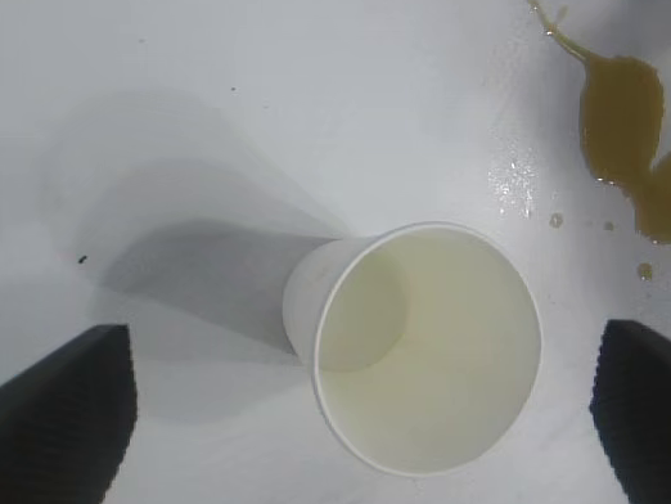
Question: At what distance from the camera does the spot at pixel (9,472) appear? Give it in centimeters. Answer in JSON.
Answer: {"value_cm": 8.7}

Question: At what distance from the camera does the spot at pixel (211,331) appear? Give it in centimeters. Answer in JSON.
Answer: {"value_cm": 23.6}

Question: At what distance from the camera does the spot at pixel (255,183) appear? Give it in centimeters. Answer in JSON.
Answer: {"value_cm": 23.6}

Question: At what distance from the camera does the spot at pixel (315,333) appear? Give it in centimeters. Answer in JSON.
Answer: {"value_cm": 16.2}

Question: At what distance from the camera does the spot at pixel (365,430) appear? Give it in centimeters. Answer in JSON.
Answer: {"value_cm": 19.2}

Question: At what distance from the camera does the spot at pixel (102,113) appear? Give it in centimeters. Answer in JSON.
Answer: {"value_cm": 21.8}

